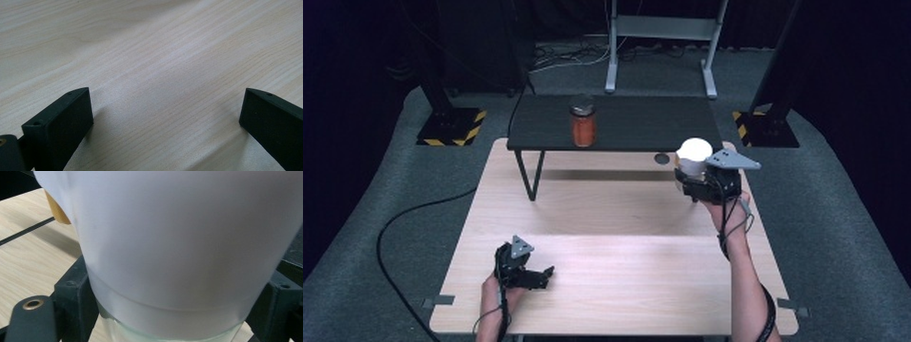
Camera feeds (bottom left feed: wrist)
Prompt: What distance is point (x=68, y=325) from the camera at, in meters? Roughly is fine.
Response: 0.07 m

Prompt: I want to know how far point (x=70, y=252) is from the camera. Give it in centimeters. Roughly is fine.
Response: 40 cm

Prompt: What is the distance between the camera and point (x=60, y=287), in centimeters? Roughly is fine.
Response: 7 cm

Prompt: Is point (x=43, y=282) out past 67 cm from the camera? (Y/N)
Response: N

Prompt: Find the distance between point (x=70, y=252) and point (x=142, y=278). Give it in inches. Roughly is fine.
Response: 15 in

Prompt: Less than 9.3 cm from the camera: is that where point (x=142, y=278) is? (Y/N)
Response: Y

